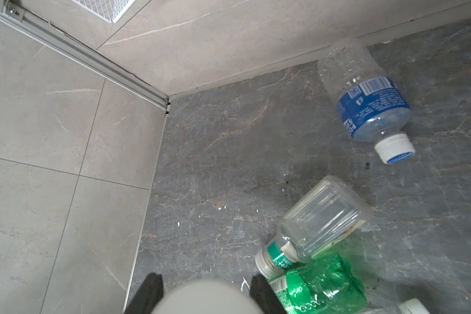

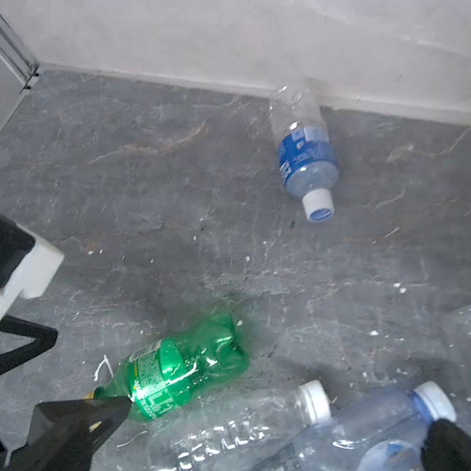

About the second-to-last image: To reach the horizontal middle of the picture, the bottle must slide left.
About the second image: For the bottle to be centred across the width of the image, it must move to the left.
